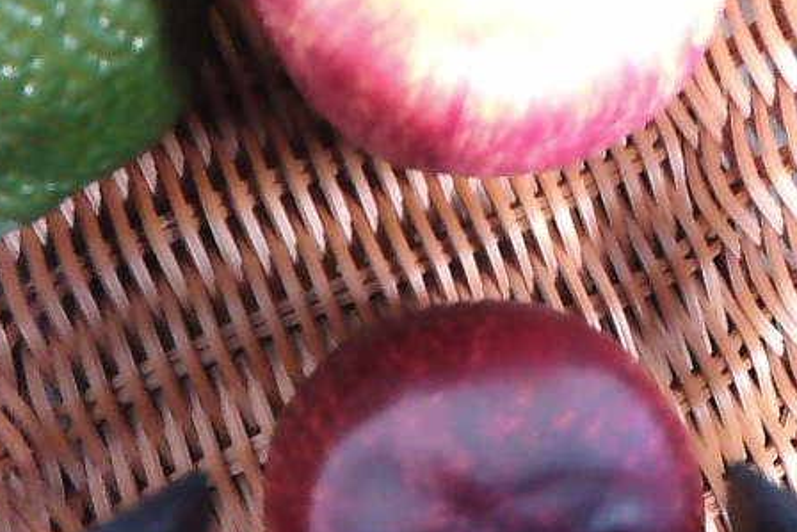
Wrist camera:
Would a robot that believes the red-yellow apple is further right than the green fruit @ column 15, row 27 in this view be mistaken?
Answer: No.
Panning which way, left or right, would carry the green fruit @ column 15, row 27 out of view before it ever reaches the centre?
Answer: Right.
